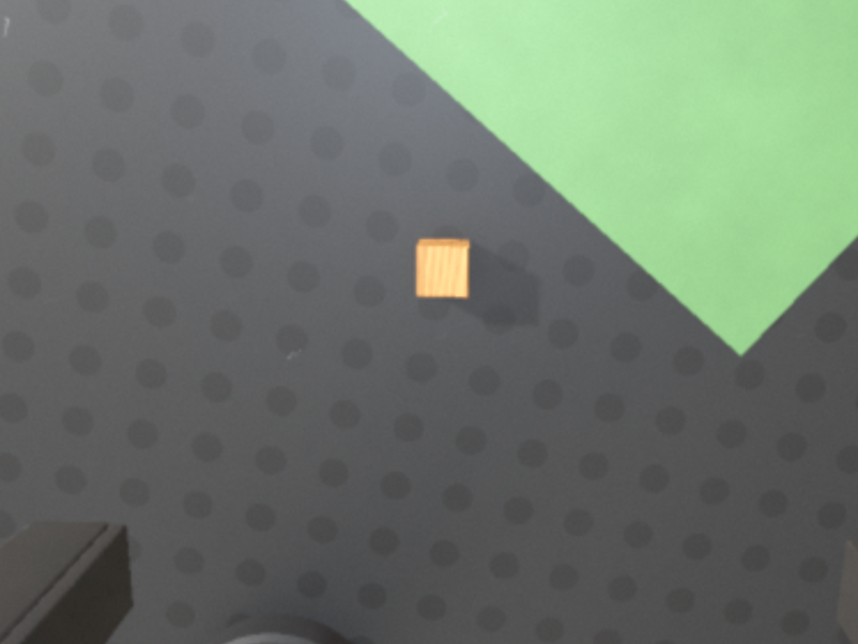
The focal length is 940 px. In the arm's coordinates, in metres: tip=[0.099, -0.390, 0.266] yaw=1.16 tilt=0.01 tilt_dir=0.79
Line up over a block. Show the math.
Block: at (442, 267)
Going straight down, the gripper lands at: (488, 231)
Gap right in the image: about -0.019 m
Gap up in the image: about -0.014 m
Image right, in the arm's axes = (cos(yaw), sin(yaw)) = (cos(1.16), sin(1.16)) = (0.399, 0.917)
Image up, in the arm's axes = (-sin(yaw), cos(yaw)) = (-0.917, 0.399)
Move = gap right * image right + gap up * image up = -0.019 * (0.399, 0.917) + (-0.014) * (-0.917, 0.399) = (0.005, -0.023) m
Goal = tip + move = (0.099, -0.390) + (0.005, -0.023) = (0.104, -0.413) m
Length of the move = sqrt(0.005^2 + (-0.023)^2) = 0.024 m
Lined up to begin with (within 0.02 m)? 0.024 >= 0.02, so no
